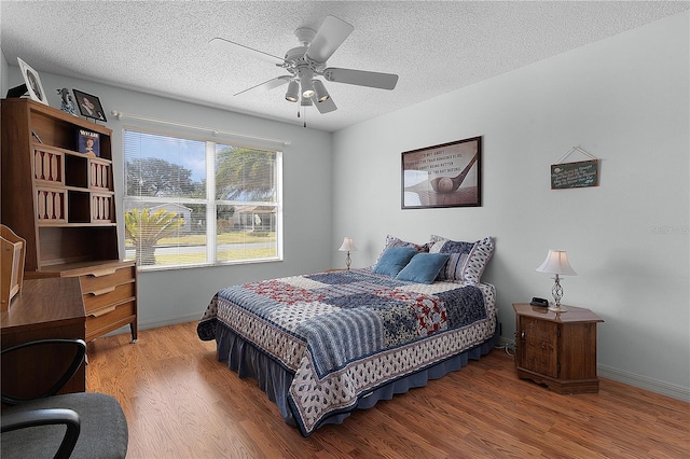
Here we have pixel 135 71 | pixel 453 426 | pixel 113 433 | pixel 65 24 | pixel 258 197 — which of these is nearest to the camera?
pixel 113 433

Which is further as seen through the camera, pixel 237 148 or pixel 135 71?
pixel 237 148

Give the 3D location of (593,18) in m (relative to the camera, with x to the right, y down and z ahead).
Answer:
(1.74, -1.48, 2.44)

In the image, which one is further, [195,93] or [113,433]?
[195,93]

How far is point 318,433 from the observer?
2014 mm

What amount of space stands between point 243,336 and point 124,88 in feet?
9.62

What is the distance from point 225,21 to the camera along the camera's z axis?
241 centimetres

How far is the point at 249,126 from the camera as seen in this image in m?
4.58

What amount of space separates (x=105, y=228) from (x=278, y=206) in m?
2.11

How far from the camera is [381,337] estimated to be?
2.36 m

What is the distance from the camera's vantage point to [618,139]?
8.71ft

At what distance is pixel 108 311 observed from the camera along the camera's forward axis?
3160mm

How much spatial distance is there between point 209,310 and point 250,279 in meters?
1.51

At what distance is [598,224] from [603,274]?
39cm

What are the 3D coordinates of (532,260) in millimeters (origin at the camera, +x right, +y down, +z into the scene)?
(1700, 279, 3164)

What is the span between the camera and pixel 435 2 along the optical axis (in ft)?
7.29

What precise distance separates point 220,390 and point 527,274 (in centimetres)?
277

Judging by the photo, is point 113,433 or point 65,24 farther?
point 65,24

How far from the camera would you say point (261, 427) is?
6.81 ft

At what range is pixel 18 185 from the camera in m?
2.58

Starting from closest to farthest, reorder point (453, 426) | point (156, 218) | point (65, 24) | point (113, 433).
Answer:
point (113, 433), point (453, 426), point (65, 24), point (156, 218)

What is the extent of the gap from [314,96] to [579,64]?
2183mm

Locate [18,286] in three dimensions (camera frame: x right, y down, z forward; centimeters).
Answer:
(-134, 23, 143)
